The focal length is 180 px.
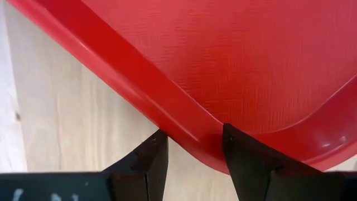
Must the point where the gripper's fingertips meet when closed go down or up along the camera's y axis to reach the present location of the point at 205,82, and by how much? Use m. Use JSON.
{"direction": "up", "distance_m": 0.031}

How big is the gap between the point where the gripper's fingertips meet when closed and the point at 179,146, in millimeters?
15

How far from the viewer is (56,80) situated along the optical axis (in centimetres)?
10.7

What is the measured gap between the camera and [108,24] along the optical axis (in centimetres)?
10.0

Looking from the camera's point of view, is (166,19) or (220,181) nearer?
(166,19)

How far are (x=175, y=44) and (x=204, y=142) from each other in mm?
56

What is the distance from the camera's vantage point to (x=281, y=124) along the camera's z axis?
114 millimetres

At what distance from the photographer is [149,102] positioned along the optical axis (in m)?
0.093

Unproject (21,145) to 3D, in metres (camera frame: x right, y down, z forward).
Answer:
(-0.106, 0.028, 0.120)

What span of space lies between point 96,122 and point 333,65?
14.7 cm

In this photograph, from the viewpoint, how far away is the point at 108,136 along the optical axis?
11.5cm

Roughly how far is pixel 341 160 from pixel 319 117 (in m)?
0.028

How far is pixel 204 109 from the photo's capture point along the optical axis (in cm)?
11.0

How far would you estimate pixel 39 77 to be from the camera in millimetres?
107

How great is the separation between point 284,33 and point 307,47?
0.016 m

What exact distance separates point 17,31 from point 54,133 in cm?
6.3

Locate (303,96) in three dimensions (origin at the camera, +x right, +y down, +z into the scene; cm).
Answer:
(7.6, -0.3, 11.0)

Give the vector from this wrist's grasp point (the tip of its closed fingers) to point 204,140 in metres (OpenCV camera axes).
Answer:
(0.004, 0.002, -0.011)

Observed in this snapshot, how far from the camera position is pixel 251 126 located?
113 millimetres

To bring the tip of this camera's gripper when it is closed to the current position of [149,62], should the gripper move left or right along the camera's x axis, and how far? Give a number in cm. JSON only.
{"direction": "left", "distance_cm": 2.7}

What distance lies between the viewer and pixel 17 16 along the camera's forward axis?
9.9 cm

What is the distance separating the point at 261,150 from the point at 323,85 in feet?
0.242

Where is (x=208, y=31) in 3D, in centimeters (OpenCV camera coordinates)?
(1.6, -3.9, 10.1)

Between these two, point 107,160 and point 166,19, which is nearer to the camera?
point 166,19
